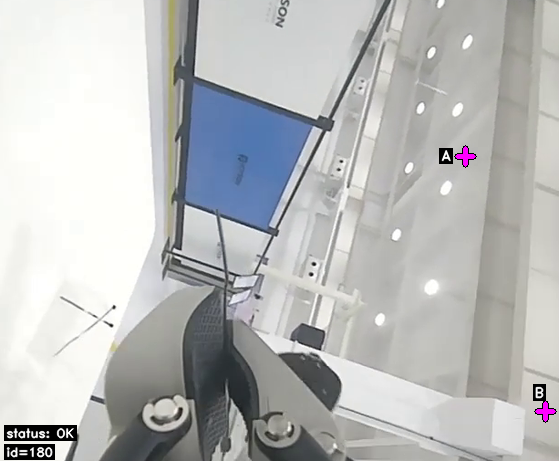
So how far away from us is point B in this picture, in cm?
301 cm

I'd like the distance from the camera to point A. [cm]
438 cm

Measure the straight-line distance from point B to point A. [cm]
237 cm

